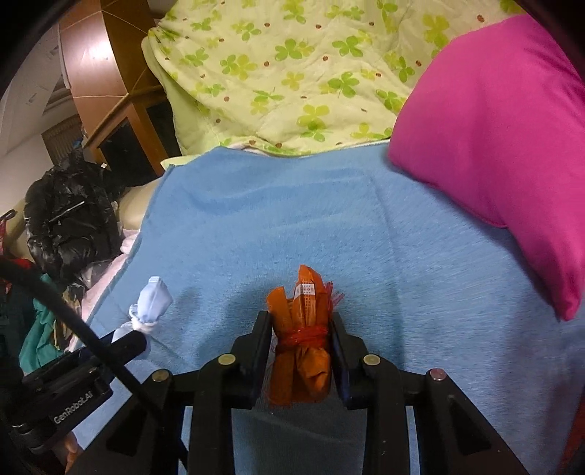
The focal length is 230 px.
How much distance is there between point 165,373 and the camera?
67 mm

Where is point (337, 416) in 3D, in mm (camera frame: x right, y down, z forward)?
(27, 102, 116)

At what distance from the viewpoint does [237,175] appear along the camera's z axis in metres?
0.44

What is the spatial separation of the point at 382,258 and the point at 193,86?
805mm

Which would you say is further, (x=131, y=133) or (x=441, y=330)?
(x=131, y=133)

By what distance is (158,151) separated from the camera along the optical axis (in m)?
0.69

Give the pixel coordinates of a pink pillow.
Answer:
(505,121)

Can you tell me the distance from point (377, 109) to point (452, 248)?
55.2 centimetres

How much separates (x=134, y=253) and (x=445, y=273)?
562 mm

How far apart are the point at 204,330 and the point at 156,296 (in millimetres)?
72

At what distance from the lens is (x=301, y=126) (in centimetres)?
56.4

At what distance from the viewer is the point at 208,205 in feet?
1.34

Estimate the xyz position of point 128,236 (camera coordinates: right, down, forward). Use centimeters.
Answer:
(-50.0, -6.4, 53.1)

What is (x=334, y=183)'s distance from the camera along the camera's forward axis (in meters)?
0.33

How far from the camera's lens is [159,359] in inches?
7.72

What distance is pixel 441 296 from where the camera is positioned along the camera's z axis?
0.491 ft

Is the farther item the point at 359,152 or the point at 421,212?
the point at 359,152

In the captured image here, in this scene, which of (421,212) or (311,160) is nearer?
(421,212)
